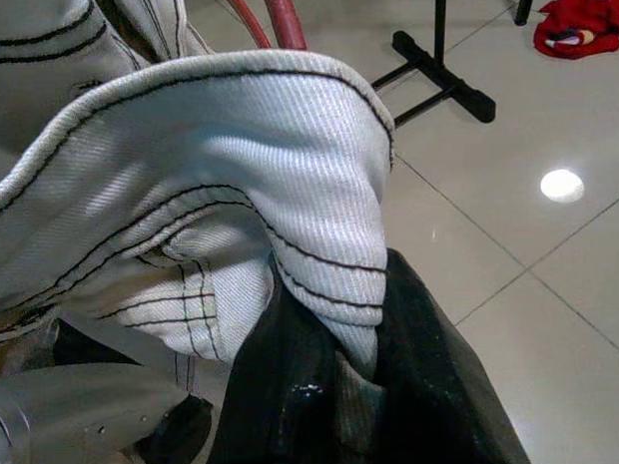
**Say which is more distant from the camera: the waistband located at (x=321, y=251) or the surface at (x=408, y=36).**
the surface at (x=408, y=36)

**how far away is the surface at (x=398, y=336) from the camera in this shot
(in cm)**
6.2 cm

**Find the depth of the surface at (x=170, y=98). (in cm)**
6.1 cm

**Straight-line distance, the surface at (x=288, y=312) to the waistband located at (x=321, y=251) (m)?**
0.012 m

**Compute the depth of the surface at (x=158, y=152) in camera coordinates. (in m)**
0.070 m

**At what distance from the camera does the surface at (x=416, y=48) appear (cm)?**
102.8 cm

